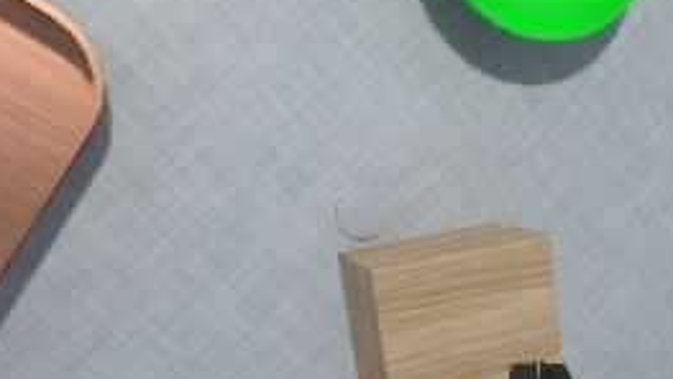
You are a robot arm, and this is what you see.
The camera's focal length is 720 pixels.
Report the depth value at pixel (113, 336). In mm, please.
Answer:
roughly 270 millimeters
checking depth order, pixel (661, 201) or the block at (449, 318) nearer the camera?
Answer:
the block at (449, 318)
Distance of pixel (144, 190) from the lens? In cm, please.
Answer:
roughly 27.1 centimeters
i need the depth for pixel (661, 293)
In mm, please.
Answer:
roughly 326 millimeters
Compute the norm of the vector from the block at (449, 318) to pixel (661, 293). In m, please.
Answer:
roughly 0.140 meters
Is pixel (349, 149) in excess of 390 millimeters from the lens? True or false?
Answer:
false
